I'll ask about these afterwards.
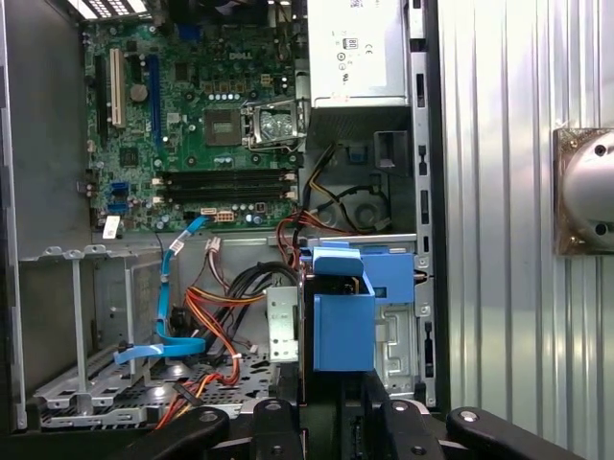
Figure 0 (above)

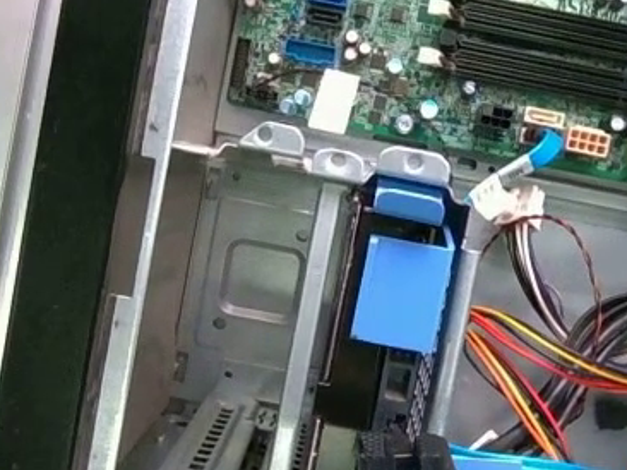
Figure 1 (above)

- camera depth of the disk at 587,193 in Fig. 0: 17.2 inches
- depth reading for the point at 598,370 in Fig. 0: 18.9 inches
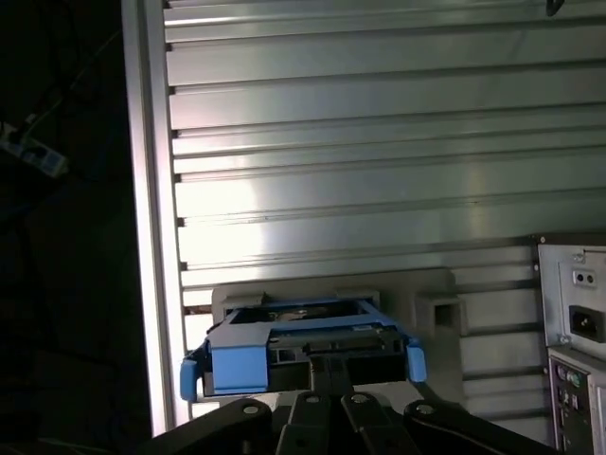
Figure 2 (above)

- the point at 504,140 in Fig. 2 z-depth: 13.5 inches
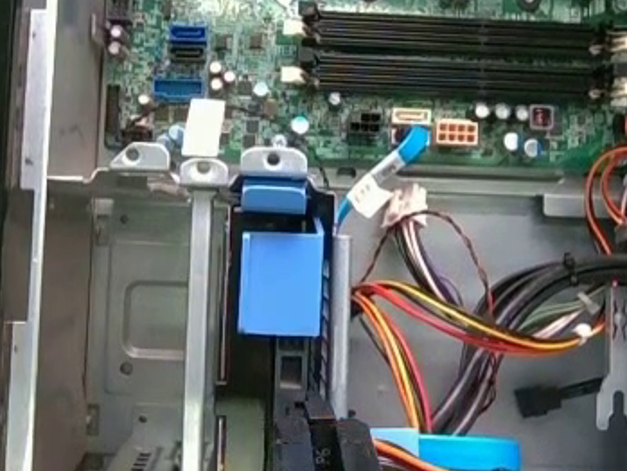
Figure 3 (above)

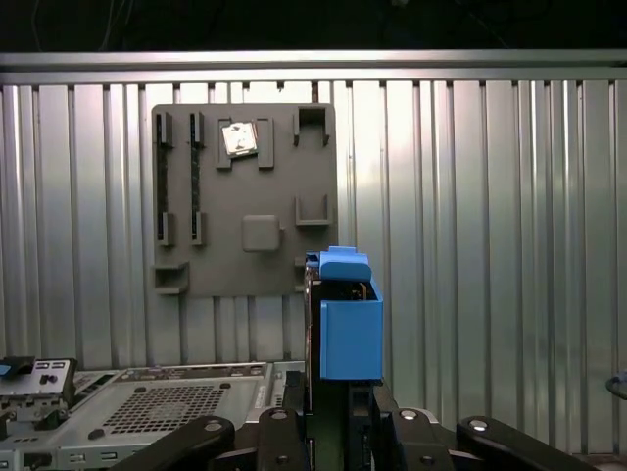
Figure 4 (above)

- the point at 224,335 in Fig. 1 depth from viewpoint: 12.8 inches
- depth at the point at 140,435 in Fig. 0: 11.2 inches
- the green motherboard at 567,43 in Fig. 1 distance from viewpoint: 11.2 inches
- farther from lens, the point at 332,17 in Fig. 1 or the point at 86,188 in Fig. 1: the point at 332,17 in Fig. 1
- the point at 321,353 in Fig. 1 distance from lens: 6.7 inches
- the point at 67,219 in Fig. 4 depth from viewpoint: 17.3 inches
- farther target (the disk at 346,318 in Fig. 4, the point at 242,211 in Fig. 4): the point at 242,211 in Fig. 4
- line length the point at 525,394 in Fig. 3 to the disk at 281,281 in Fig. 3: 8.1 inches
